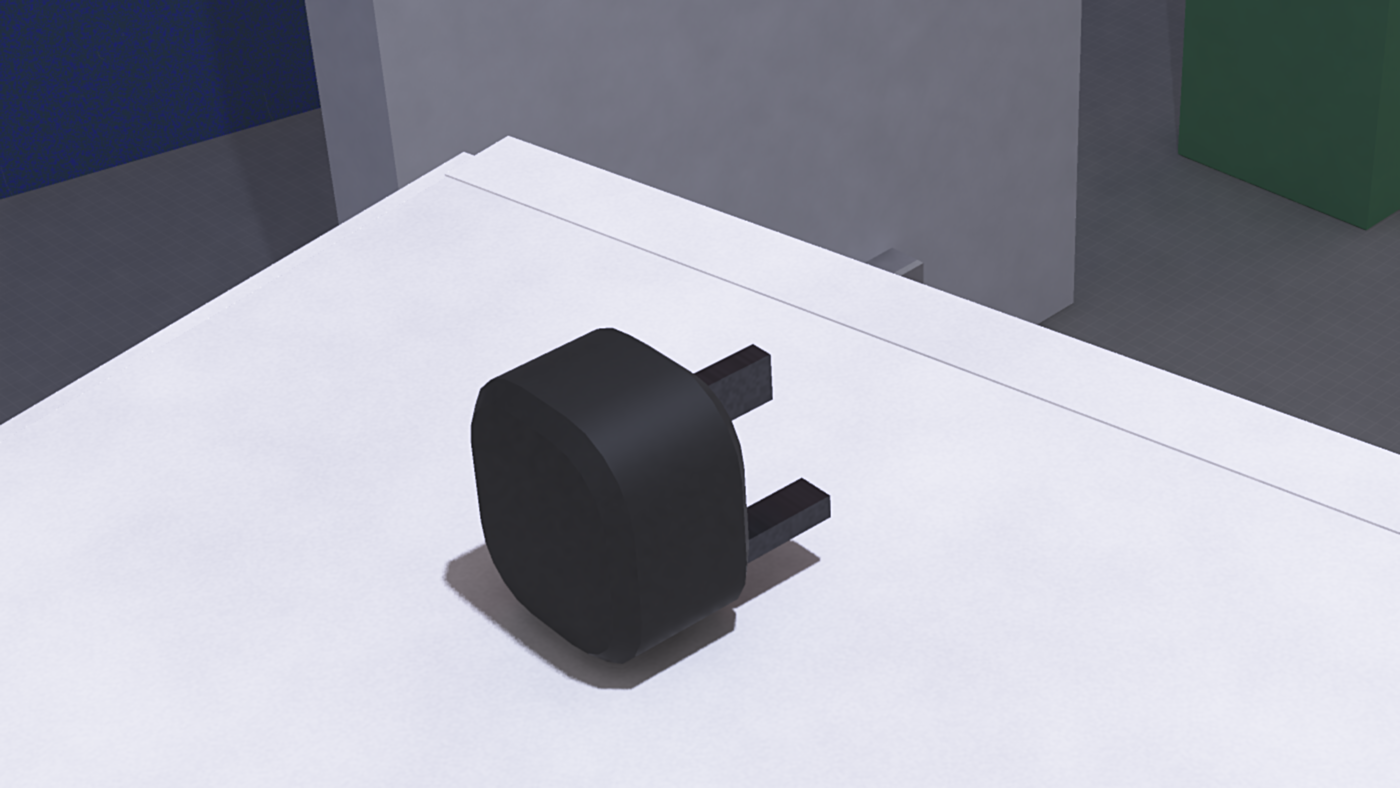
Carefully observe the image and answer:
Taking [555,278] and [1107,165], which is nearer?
[555,278]

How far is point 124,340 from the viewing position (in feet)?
9.79

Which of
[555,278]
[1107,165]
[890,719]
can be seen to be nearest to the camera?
[890,719]

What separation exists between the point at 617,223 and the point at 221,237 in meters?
2.75

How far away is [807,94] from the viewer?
248.6 cm

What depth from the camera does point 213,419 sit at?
1.431 ft

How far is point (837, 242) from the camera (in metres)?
2.60

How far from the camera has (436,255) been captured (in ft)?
1.56

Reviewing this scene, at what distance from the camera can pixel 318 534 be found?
1.339 feet

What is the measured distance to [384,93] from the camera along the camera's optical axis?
6.988 ft

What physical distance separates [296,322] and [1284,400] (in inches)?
94.40

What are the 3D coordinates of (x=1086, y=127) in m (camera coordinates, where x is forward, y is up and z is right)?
(3.273, 0.329, 0.478)

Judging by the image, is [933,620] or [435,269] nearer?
[933,620]

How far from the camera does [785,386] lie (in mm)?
435

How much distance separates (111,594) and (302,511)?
0.03 m

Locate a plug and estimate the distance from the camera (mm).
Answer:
(626,489), 355 mm

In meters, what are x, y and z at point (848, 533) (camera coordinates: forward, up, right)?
(0.401, -0.021, 0.022)

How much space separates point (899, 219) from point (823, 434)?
2249 mm
